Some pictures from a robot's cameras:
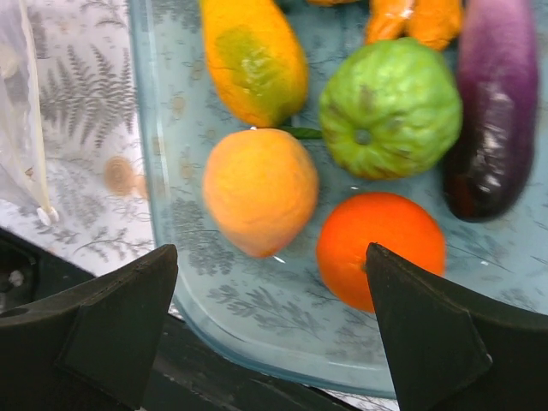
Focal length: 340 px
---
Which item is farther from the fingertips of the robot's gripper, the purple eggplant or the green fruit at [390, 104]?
the purple eggplant
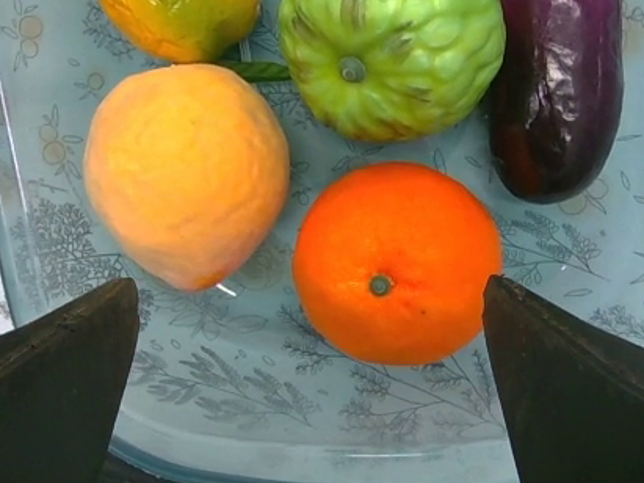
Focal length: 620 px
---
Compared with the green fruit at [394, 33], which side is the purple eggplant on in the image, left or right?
right
